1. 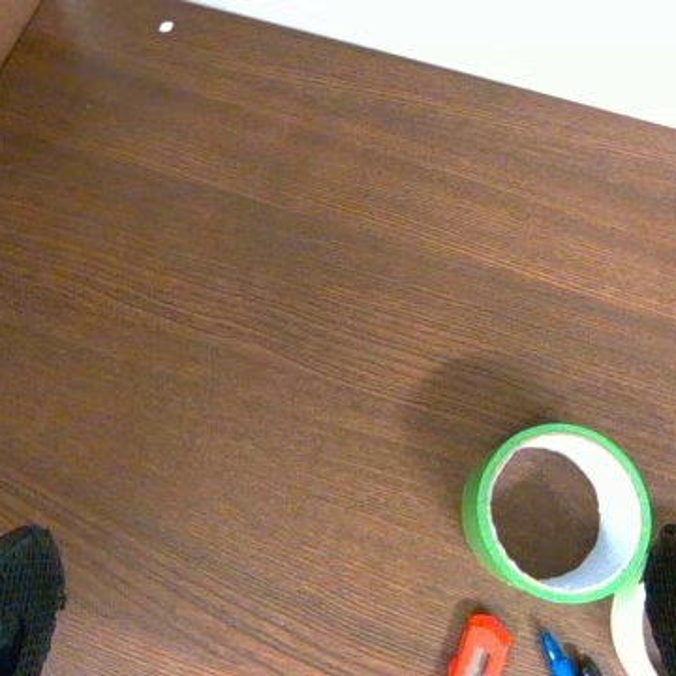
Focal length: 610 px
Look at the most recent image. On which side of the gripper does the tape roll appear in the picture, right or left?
right
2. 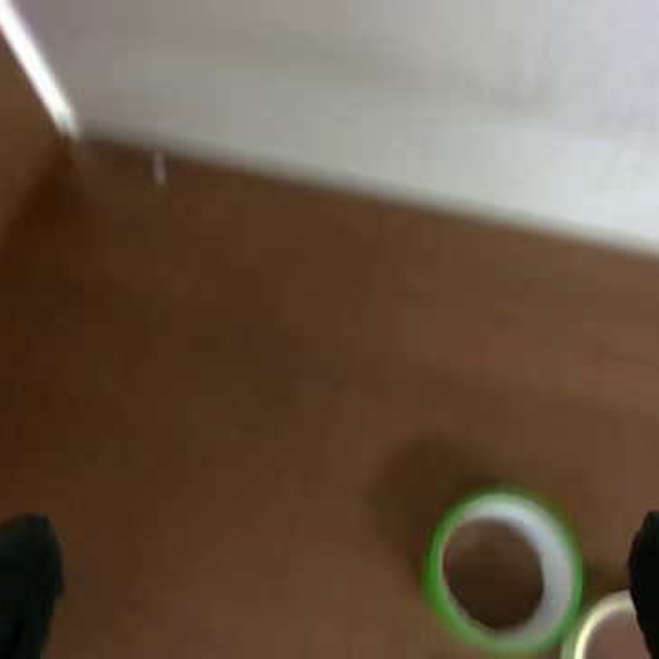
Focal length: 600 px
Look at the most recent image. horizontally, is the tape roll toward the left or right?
right
